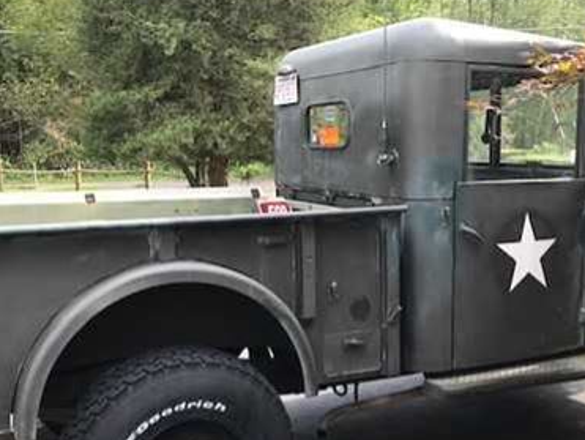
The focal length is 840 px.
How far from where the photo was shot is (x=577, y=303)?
161 inches

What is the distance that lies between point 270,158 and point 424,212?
12973 millimetres

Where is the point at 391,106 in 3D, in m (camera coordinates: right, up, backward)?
(0.45, 0.51, -3.78)

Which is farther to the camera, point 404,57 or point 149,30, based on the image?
point 149,30

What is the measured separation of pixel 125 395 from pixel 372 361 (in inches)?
44.3

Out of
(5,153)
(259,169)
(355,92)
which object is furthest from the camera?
(5,153)

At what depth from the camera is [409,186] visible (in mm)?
3708

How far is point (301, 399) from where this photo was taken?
5.40 metres

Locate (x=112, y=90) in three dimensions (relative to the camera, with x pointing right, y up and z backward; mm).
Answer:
(-3334, 2400, -16010)

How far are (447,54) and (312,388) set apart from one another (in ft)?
5.13

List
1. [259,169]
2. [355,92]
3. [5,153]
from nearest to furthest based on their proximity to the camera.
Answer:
[355,92] < [259,169] < [5,153]

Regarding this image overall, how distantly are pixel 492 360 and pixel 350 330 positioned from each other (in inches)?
30.0

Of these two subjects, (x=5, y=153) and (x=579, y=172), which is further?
(x=5, y=153)

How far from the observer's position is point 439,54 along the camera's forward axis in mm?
3669

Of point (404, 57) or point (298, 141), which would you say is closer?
point (404, 57)

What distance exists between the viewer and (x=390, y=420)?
16.1 feet

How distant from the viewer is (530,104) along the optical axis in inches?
161

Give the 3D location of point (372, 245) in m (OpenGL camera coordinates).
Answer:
(0.35, -0.11, -3.62)

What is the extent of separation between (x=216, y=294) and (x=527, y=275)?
4.85 ft

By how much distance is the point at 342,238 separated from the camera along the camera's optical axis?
355 centimetres

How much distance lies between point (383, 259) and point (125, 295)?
1.15 meters

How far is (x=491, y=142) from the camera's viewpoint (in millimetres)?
4120

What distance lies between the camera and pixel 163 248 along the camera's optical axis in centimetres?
323
